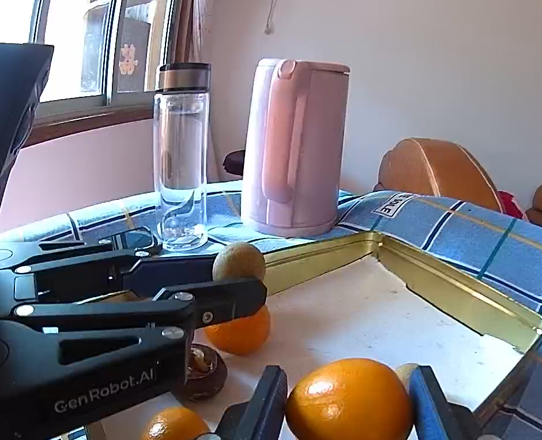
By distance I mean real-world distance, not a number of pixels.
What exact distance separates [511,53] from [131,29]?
2.453m

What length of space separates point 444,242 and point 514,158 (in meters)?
2.366

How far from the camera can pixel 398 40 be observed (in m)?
2.107

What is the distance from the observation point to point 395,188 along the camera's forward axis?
5.337 feet

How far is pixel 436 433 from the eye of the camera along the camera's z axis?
6.8 cm

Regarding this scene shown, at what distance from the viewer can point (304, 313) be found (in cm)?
27.7

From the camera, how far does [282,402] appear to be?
97mm

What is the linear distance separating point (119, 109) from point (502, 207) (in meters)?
1.719

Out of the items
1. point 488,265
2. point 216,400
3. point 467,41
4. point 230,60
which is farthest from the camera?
point 230,60

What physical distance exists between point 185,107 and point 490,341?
37.8 cm

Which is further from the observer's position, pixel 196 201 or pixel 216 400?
pixel 196 201

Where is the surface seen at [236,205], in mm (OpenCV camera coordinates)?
(-52, -22, 538)

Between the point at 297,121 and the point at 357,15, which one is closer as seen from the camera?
the point at 297,121

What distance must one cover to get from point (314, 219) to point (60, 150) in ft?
4.215

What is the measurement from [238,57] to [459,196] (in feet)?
6.312

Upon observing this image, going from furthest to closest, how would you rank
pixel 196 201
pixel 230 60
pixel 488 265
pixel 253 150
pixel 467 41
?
pixel 230 60, pixel 467 41, pixel 253 150, pixel 196 201, pixel 488 265

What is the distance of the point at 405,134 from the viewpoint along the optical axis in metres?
2.295

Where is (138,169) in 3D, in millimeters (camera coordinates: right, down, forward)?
(-682, -274, 1714)

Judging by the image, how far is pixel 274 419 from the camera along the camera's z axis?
0.284 feet

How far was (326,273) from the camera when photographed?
0.324 meters

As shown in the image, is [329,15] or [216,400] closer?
[216,400]

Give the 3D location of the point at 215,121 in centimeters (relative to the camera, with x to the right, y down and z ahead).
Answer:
(-43.7, -74.5, 259.6)

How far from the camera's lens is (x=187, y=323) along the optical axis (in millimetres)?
120
